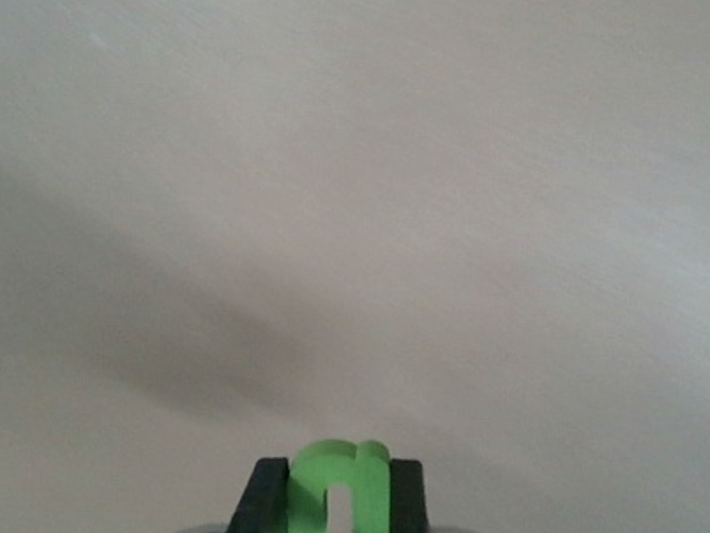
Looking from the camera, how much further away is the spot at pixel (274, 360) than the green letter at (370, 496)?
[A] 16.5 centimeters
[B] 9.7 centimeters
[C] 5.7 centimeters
[C] 5.7 centimeters
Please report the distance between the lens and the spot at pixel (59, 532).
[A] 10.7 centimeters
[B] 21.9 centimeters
[B] 21.9 centimeters
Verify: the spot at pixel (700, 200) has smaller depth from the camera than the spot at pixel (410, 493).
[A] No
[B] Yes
[A] No
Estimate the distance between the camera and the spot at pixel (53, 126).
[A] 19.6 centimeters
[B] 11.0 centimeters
[A] 19.6 centimeters
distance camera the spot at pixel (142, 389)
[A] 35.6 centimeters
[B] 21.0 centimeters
[B] 21.0 centimeters
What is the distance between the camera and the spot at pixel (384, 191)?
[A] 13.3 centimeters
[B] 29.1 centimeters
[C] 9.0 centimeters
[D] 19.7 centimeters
[D] 19.7 centimeters
